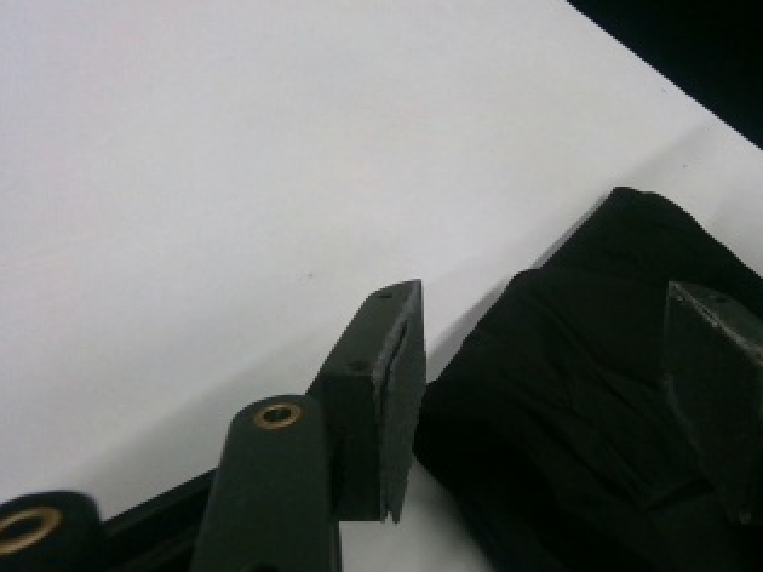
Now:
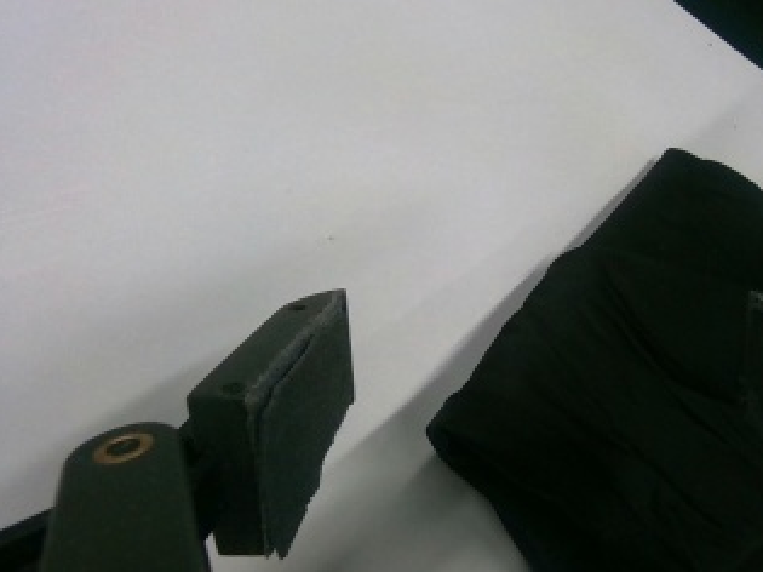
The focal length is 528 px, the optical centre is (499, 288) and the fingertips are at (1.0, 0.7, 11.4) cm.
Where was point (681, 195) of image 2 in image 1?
[624, 225]
